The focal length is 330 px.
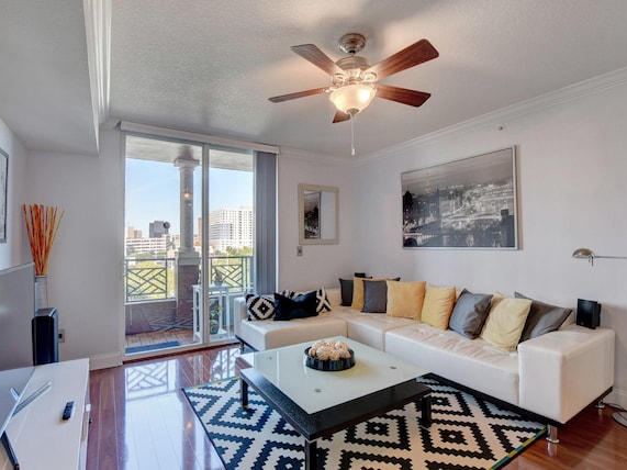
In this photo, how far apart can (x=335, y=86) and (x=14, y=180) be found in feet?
8.93

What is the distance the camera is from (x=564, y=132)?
2.90 metres

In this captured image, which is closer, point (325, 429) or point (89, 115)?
point (325, 429)

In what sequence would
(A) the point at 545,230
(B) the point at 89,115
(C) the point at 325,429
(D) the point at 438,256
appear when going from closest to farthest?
(C) the point at 325,429 < (B) the point at 89,115 < (A) the point at 545,230 < (D) the point at 438,256

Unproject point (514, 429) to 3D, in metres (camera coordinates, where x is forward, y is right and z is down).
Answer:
(2.26, 1.34, 1.30)

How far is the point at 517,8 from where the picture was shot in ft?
6.06

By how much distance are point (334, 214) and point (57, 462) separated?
409 cm

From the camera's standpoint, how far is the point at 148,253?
369 centimetres

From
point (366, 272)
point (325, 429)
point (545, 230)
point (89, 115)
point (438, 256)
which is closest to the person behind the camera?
point (325, 429)

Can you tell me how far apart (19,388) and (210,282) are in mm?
2504

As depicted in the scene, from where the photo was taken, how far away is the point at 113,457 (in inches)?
75.3

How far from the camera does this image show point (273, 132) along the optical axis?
149 inches

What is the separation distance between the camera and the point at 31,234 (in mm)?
2813

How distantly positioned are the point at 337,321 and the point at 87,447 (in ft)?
7.88

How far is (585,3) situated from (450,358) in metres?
2.42

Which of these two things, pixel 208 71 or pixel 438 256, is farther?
pixel 438 256

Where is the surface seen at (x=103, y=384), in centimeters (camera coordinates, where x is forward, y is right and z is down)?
(288, -189, 135)

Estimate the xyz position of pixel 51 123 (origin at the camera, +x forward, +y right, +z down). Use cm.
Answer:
(233, -193, -82)

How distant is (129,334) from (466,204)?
4.12m

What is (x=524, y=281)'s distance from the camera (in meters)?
3.16

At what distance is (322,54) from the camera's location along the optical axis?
70.0 inches

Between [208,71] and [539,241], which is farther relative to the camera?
[539,241]

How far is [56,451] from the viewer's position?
134 centimetres
